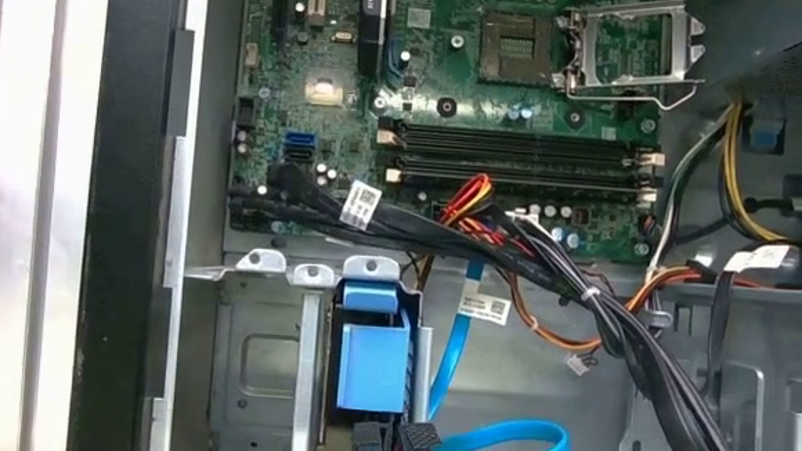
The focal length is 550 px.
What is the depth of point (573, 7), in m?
0.318
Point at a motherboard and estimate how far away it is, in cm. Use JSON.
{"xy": [434, 44], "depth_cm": 32.0}
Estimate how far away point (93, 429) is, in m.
0.152
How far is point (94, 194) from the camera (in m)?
0.154
